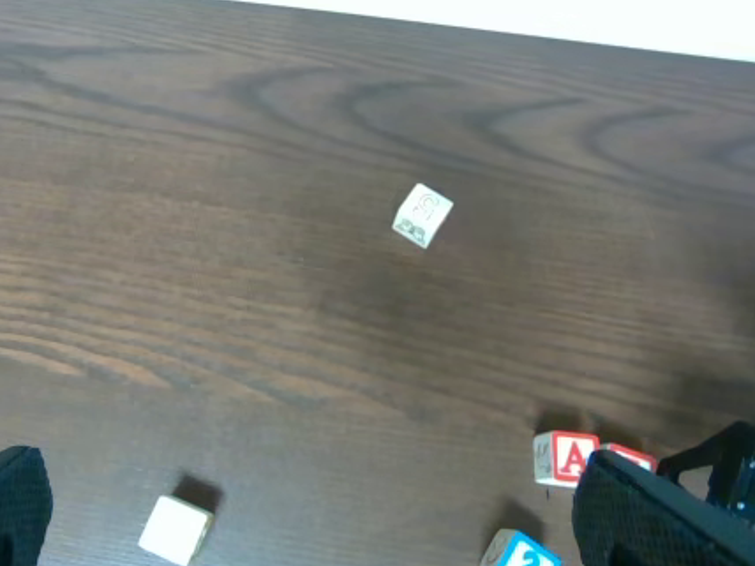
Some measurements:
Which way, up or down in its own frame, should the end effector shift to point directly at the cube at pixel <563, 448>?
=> down
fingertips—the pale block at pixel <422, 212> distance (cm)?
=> 33.5 cm
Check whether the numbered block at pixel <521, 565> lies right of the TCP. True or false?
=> true
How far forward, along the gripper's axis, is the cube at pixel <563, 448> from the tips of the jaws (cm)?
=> 19.7 cm
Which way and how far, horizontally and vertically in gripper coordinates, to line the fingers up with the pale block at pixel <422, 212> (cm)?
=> right 8.1 cm and down 6.8 cm
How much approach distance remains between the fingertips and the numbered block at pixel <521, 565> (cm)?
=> 15.0 cm
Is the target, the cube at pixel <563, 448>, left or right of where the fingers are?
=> right
